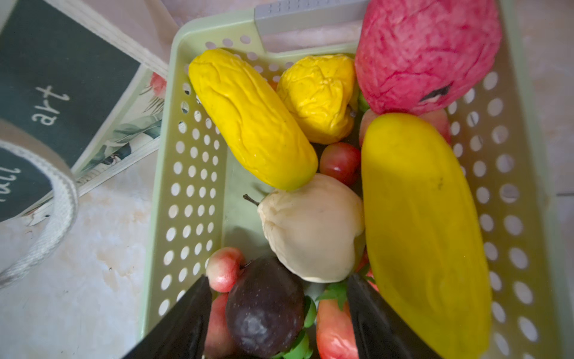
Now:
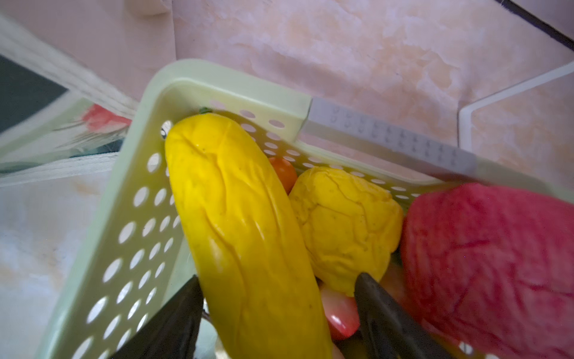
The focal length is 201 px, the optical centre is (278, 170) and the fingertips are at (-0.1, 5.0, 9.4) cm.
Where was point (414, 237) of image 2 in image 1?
[358, 64]
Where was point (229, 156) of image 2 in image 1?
[218, 59]
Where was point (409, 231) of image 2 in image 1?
[356, 64]
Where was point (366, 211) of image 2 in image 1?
[321, 68]
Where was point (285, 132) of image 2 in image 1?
[255, 45]
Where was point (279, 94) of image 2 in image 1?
[237, 14]
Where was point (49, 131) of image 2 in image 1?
[138, 95]
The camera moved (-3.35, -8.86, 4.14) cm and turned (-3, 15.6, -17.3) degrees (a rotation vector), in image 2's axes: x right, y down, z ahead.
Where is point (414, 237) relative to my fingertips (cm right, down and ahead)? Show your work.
In image 1: (358, 64)
Lens distortion: small, but non-square pixels can throw off triangulation
Depth ≈ 9.7 cm
Right of the camera ≈ 6.6 cm
Down from the camera ≈ 3.0 cm
Offset = (right, down, depth) − fingertips = (6.6, 3.0, 9.7) − (-0.1, 5.0, 9.4) = (6.7, -2.0, 0.3) cm
If I closed now, would that point be between the fingertips? no
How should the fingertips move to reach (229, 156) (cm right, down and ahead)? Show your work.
In image 1: (218, 59)
Lens distortion: small, but non-square pixels can throw off triangulation
Depth ≈ 8.2 cm
Right of the camera = (x − centre x) × depth / focal length = (229 − 278) × 8.2 / 201 = -2.0 cm
Down from the camera = (y − centre y) × depth / focal length = (156 − 170) × 8.2 / 201 = -0.6 cm
Offset = (right, down, depth) − fingertips = (-2.0, -0.6, 8.2) − (-0.1, 5.0, 9.4) = (-1.9, -5.6, -1.2) cm
If I closed now, would that point be between the fingertips? no
